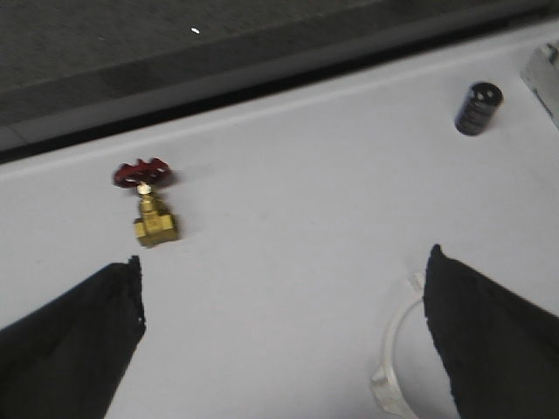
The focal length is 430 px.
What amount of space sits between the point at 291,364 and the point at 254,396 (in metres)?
0.04

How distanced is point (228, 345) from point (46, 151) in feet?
0.91

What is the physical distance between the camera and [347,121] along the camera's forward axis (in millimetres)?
445

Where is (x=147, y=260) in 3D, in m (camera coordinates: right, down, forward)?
(-0.121, 0.064, 0.391)

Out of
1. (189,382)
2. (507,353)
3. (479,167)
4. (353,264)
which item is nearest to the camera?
(507,353)

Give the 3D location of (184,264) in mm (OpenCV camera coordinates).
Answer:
(-86, 68, 387)

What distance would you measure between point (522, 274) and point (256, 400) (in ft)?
0.80

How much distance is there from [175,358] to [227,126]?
0.23m

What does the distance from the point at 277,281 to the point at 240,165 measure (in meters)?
0.12

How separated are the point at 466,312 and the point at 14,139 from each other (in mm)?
462

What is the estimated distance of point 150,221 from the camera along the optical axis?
381 mm

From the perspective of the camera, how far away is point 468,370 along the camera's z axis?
8.8 centimetres

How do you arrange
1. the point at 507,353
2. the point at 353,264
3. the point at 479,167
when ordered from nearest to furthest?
the point at 507,353 < the point at 353,264 < the point at 479,167

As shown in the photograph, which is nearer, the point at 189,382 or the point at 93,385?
the point at 93,385

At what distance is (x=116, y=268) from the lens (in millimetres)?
100

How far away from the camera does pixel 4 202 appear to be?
424 mm

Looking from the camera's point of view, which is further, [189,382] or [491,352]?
[189,382]

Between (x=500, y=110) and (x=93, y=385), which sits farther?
(x=500, y=110)

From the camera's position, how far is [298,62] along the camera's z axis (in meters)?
0.44

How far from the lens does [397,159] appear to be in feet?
1.39

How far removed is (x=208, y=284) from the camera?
0.38 metres

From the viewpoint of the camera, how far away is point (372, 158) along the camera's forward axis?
1.393 ft

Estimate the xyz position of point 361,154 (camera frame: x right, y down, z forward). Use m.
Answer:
(0.081, -0.035, 0.427)
